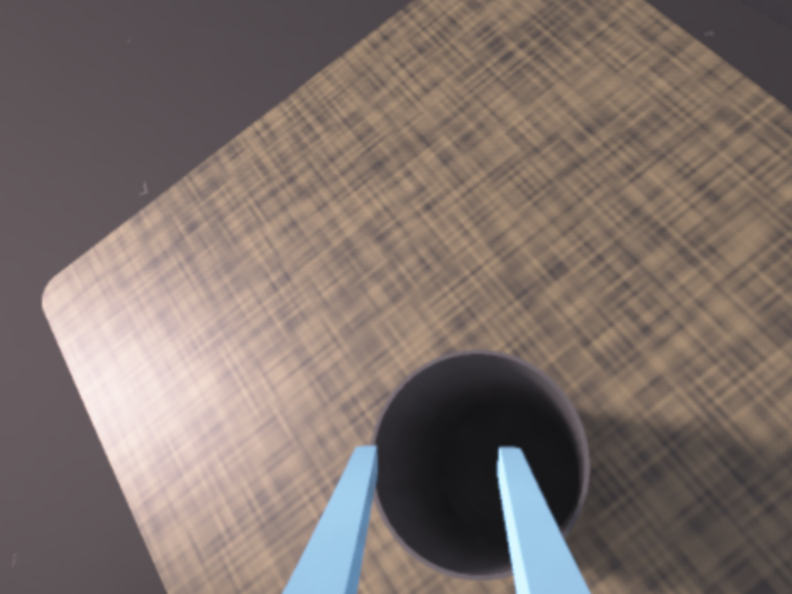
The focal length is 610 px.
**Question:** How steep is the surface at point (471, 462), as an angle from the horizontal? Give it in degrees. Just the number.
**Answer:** 0

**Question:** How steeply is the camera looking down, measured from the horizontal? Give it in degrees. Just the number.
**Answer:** 65

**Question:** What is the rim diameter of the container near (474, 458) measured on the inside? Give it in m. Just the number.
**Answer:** 0.053

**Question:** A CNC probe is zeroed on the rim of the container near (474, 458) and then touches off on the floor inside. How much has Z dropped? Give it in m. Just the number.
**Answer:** 0.079

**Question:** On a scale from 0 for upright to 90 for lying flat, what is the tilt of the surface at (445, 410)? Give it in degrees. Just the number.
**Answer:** 2

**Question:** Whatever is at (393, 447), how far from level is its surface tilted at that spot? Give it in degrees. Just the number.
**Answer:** 90

